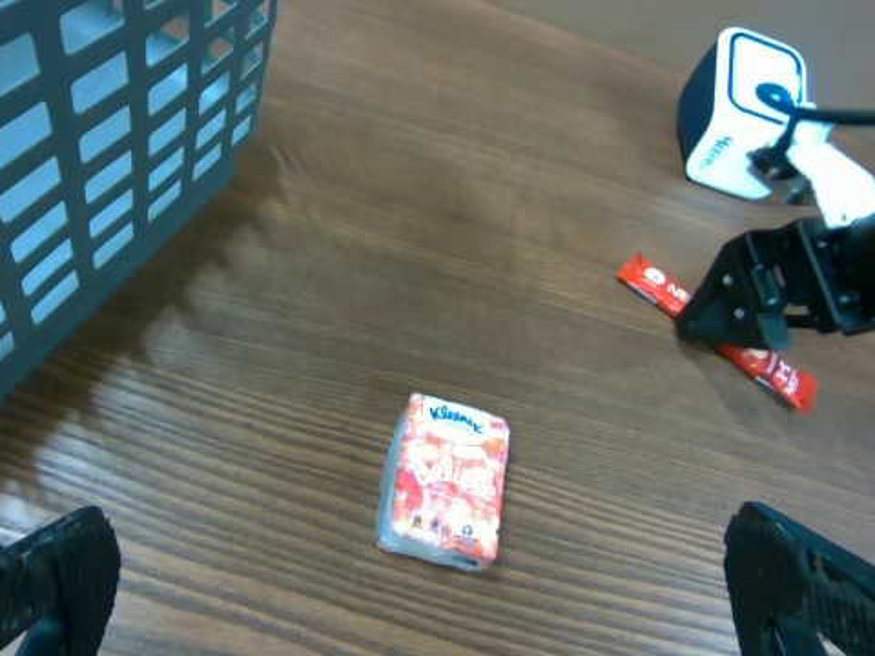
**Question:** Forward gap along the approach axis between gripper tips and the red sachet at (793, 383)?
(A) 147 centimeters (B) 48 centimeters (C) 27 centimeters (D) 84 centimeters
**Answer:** C

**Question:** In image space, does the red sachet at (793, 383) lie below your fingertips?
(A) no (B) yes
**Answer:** A

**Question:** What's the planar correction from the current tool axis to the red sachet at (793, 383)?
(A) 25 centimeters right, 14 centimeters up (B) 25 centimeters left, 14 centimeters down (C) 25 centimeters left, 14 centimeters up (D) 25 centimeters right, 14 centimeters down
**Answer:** D

